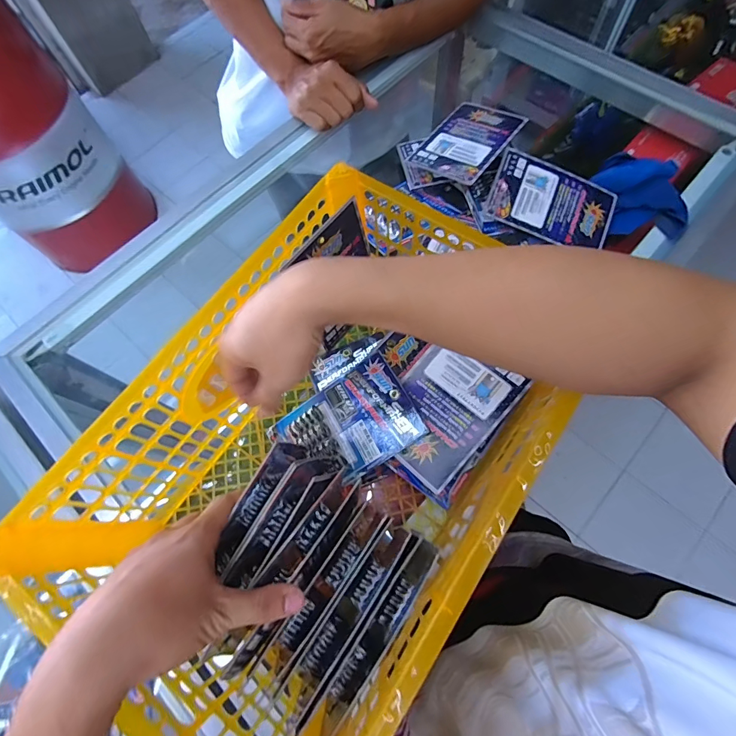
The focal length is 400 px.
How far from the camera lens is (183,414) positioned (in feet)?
1.185

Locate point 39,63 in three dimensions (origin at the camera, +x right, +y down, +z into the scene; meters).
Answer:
(-1.099, -1.019, 1.327)

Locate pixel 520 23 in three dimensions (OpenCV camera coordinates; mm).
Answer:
(272, -617, 711)

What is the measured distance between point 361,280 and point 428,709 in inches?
14.70

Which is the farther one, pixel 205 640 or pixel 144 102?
pixel 144 102

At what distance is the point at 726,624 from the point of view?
8.53 inches

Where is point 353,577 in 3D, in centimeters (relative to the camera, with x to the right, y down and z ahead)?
(-1.2, 16.8, 31.9)

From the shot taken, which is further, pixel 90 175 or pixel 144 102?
pixel 144 102

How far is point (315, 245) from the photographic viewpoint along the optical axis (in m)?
0.369

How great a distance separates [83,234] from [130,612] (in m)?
1.967

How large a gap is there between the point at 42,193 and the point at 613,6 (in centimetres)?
205.8

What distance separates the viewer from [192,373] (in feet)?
1.128

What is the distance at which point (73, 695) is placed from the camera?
0.623ft

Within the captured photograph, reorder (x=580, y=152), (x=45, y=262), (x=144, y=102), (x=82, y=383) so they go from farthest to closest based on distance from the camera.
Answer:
1. (x=144, y=102)
2. (x=45, y=262)
3. (x=580, y=152)
4. (x=82, y=383)

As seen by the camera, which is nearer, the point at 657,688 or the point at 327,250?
the point at 657,688

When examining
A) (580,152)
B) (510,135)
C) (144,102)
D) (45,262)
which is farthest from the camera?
(144,102)

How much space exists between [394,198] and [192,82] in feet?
7.494

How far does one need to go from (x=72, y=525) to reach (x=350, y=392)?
0.877ft

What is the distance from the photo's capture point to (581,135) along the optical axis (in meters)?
0.772

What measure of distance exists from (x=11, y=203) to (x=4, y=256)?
610 mm

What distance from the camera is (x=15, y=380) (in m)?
0.516

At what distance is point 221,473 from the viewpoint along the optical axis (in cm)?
45.0

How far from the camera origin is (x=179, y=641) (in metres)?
0.232
